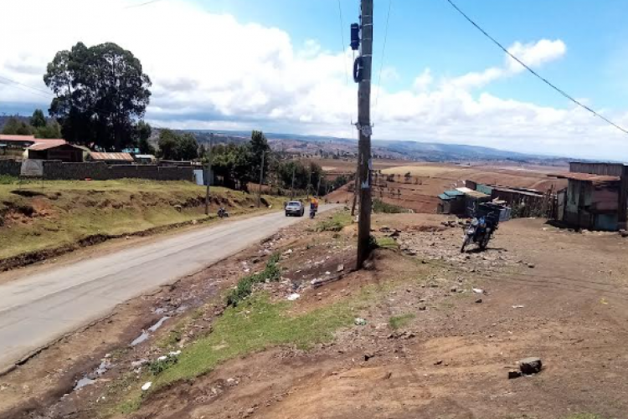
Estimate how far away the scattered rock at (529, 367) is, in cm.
658.0
